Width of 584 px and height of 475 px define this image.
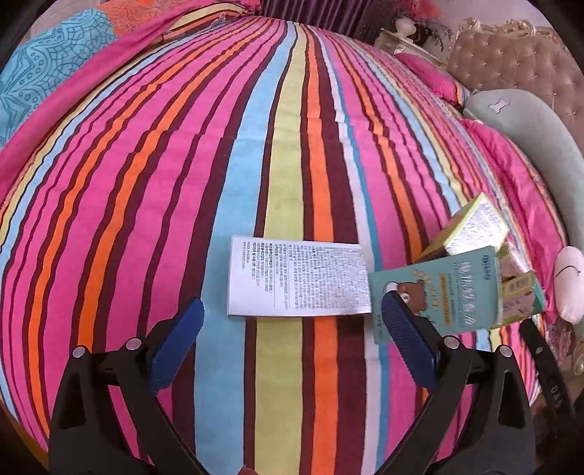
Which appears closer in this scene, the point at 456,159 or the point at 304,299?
the point at 304,299

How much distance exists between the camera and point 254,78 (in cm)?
27.5

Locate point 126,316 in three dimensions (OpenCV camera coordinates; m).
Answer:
(-0.109, 0.052, 0.112)

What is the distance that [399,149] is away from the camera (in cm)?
26.9

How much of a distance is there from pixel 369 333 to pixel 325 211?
0.340 feet

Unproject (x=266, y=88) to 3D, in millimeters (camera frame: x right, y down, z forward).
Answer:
(-34, -208, 265)

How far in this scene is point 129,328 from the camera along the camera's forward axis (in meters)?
0.109

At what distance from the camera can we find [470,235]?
137 mm

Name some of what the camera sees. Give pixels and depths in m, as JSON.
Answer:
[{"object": "teal cardboard box", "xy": [453, 292], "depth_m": 0.098}, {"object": "flat white printed carton", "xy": [298, 280], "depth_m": 0.122}, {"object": "striped multicolour bedspread", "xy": [183, 164], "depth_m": 0.175}]

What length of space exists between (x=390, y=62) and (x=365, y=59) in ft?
0.903

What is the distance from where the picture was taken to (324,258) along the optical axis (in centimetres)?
13.2

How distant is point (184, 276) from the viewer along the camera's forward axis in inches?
5.33

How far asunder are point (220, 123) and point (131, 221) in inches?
5.41

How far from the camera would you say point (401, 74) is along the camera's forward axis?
1.945 ft

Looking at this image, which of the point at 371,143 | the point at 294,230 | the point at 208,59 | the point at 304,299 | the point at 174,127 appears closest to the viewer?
the point at 304,299

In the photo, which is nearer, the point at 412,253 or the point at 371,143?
the point at 412,253

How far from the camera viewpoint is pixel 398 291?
4.66 inches

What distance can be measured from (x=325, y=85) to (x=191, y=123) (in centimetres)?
24.0
